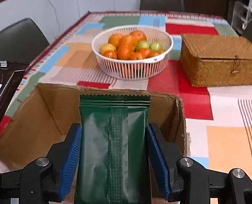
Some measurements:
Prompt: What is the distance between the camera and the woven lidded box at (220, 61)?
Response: 423 mm.

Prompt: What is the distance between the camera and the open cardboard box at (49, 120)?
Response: 330 mm.

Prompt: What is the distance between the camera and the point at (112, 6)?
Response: 1774 mm.

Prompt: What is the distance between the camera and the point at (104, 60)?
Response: 493 mm.

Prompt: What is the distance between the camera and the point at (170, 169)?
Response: 79 mm.

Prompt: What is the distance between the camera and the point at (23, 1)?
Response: 1024 mm.

